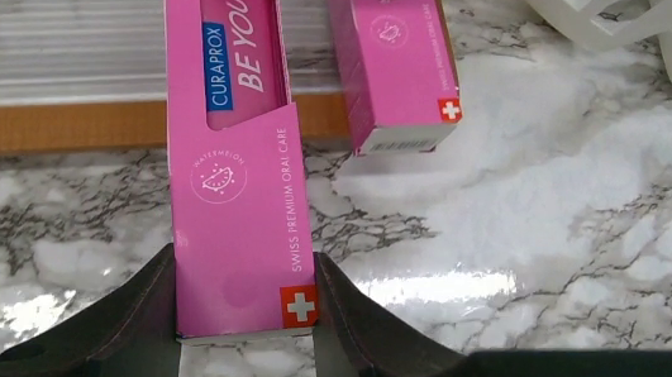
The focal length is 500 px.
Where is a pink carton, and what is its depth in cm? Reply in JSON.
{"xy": [242, 233], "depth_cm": 12.9}
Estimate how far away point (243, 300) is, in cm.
12.4
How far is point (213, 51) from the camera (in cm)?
14.8
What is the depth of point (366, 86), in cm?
19.5
